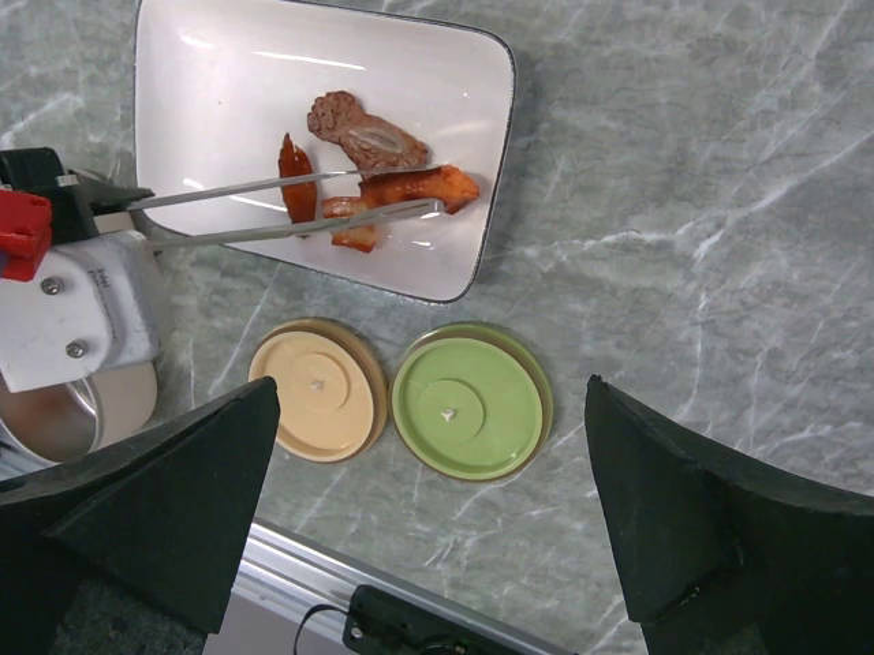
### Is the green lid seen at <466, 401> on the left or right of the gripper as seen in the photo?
Right

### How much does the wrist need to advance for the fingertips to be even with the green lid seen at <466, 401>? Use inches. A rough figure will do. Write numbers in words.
Four inches

